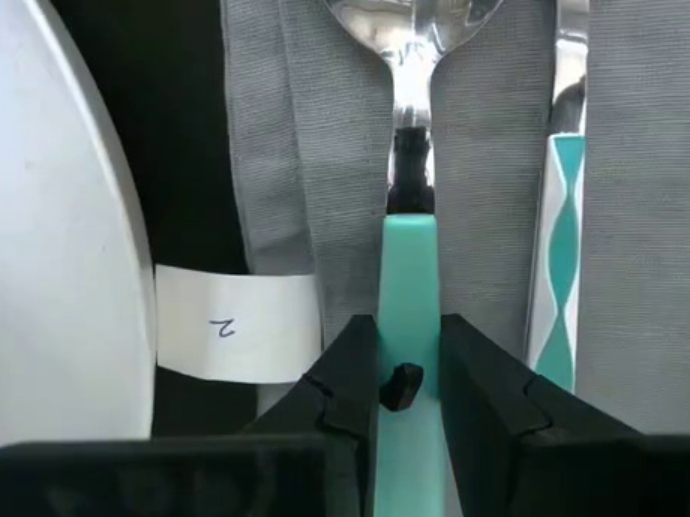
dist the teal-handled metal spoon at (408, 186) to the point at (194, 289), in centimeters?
5.2 centimetres
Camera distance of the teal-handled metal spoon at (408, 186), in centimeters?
9.7 centimetres
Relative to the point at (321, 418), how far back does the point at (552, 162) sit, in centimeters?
3.3 centimetres
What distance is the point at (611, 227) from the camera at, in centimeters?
10.4 centimetres
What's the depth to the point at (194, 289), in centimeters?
11.0 centimetres
